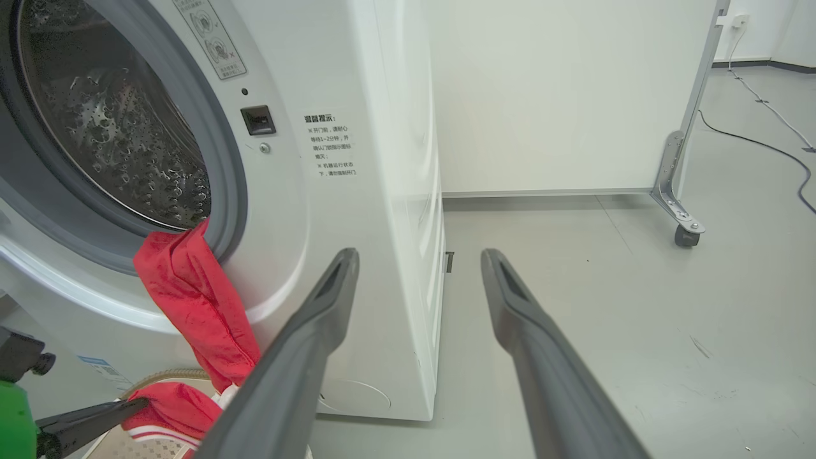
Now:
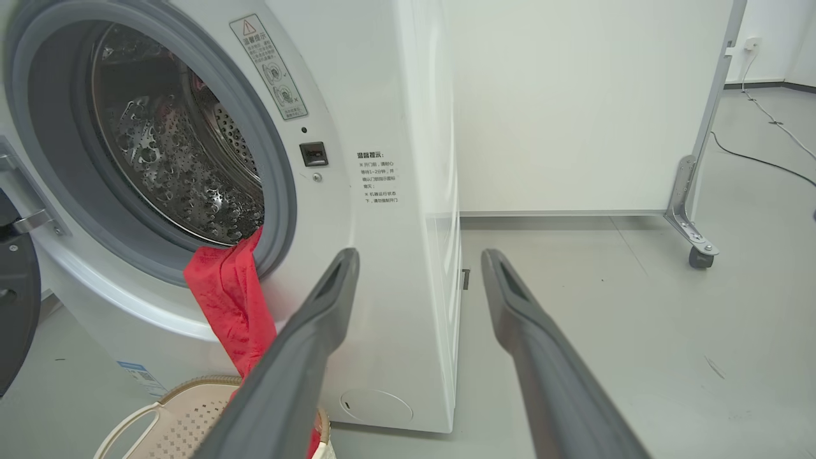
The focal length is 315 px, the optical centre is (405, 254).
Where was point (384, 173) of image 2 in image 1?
[338, 141]
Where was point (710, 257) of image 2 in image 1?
[696, 236]
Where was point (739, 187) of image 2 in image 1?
[726, 165]
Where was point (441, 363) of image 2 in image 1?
[416, 351]
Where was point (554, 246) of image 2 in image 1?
[539, 227]
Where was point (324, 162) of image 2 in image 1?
[271, 129]
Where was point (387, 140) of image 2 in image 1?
[338, 101]
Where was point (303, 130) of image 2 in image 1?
[244, 92]
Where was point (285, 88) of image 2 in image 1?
[218, 41]
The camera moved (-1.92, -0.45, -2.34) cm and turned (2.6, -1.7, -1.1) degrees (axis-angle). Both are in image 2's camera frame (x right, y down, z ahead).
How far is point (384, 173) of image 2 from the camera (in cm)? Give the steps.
Match in image 1: (338, 141)
Lens distortion: small
Corrected for the turn = (338, 141) rotated by (-2.6, 1.7, 1.1) degrees = (351, 156)
Shift in x = 351 − 384 = -33 px
Pixels from centre = 351 − 405 = -54 px
Depth = (focal length × move right − pixels from centre × move ahead) ÷ shift = (315 × (-1.92) − (-54) × (-2.34)) ÷ (-33) = (-604.8 − 126.36) ÷ (-33) = -731.16 ÷ (-33) = 22.2 cm
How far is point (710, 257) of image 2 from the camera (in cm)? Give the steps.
Match in image 1: (696, 236)
Lens distortion: too large to triangulate
Depth ≈ 61.1 cm
